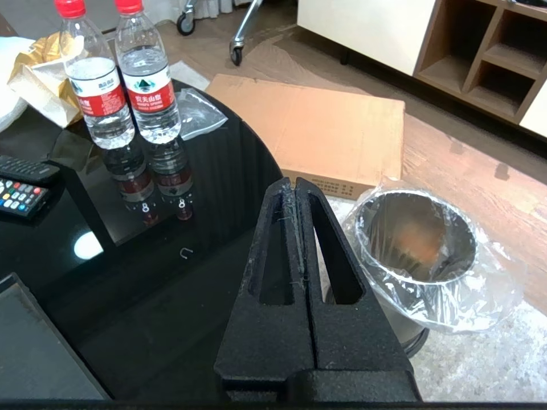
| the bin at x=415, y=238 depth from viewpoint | 74.5 cm. |
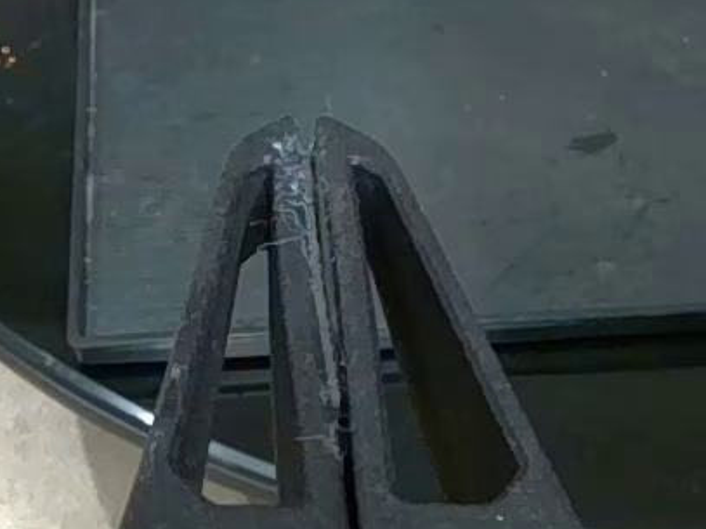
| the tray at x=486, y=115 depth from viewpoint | 53.4 cm. |
